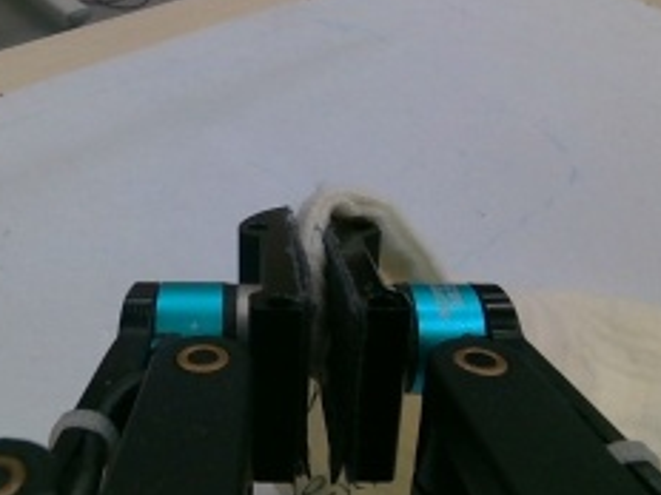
[request] Distance of the spot at x=619, y=7 from the lens? (Unit: inches) A rough figure will do. Leave out the unit.
[reply] 17
[request] How far away from the viewer does the spot at x=226, y=44 sit? (Unit: inches) A rough figure will do. Leave out the unit.
[reply] 13
[request] Distance of the spot at x=608, y=38 from the lens? (Unit: inches) A rough figure will do. Leave out the unit.
[reply] 16
[request] What is the direct line distance between the spot at x=21, y=294 and the spot at x=109, y=75? (Unit: inches) A rough figure will do. Leave out the unit.
[reply] 6
[request] Seen from the camera, which is farther off, the spot at x=522, y=371 or the spot at x=109, y=75?
[reply] spot at x=109, y=75
[request] At what distance from the camera does the spot at x=21, y=294 appear? (Unit: inches) A rough figure will do. Leave out the unit.
[reply] 8
[request] the camera and the spot at x=414, y=61 less than 11 in apart?
[reply] No
[request] how far the spot at x=414, y=61 from the spot at x=619, y=7
(Unit: inches) A rough figure will do. Leave out the unit.
[reply] 7
